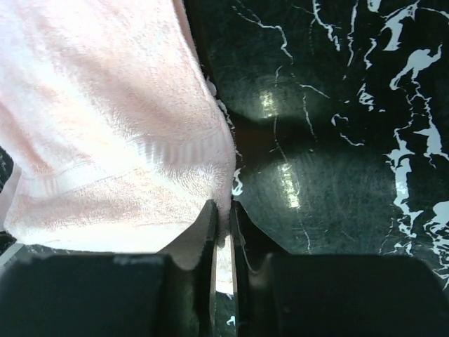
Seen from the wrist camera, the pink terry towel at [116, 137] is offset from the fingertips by 3.6 inches left.
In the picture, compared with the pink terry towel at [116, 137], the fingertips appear lower.
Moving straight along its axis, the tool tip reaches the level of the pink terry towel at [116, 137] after 3.6 inches.
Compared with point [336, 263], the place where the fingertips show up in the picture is higher.
